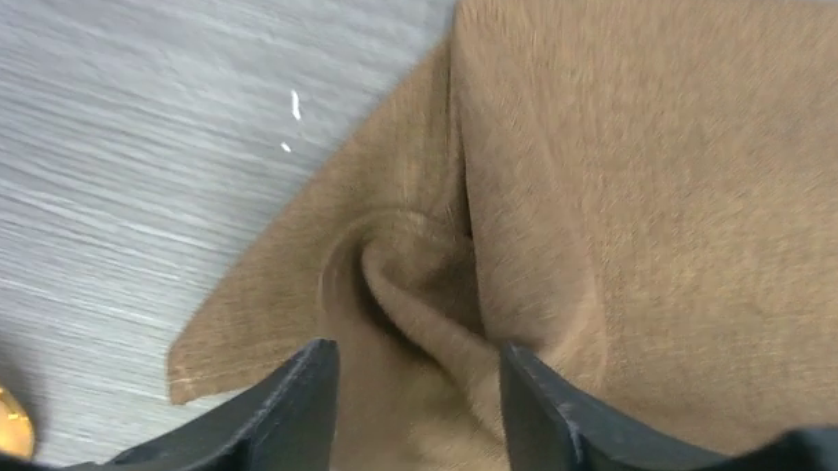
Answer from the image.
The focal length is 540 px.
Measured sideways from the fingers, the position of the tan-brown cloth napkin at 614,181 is 8.5 cm to the right.
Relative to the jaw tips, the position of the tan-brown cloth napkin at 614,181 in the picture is higher.
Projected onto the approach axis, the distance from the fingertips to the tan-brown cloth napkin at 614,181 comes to 10.8 cm.
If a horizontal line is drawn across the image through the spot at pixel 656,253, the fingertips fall below it.
